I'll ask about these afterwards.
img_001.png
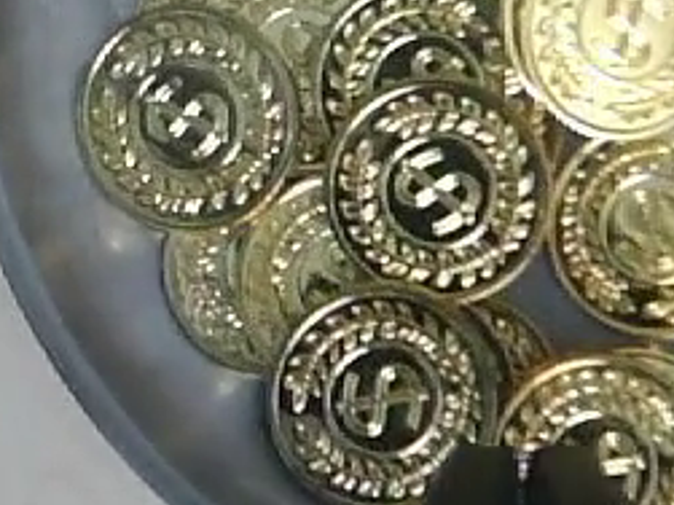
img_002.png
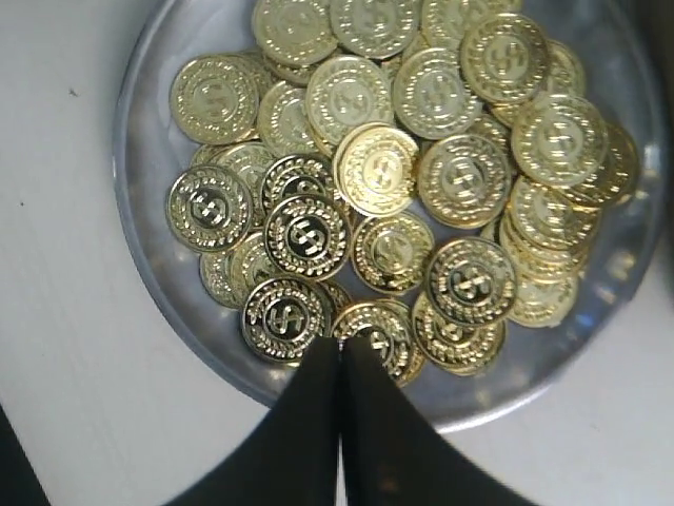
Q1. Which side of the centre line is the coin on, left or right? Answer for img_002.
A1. Left.

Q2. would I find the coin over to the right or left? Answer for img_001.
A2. Left.

